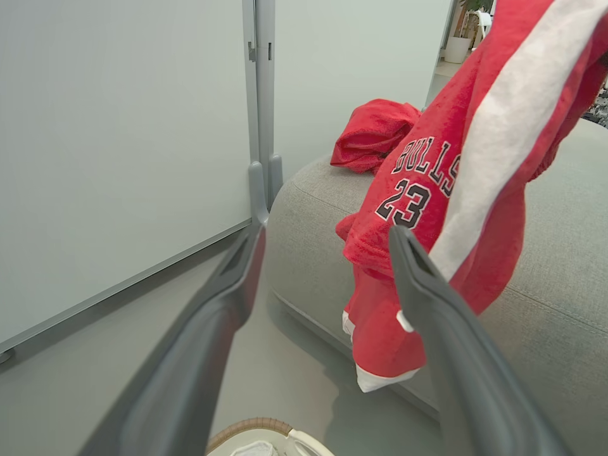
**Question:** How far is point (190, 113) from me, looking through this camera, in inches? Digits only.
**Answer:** 23.7

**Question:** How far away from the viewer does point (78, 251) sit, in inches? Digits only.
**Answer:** 21.8

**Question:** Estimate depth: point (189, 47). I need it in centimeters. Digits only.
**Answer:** 54.6

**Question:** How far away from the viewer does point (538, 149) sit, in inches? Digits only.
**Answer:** 5.2

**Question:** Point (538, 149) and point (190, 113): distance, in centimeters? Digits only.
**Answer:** 60.3

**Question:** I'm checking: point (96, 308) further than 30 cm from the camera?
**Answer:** Yes.

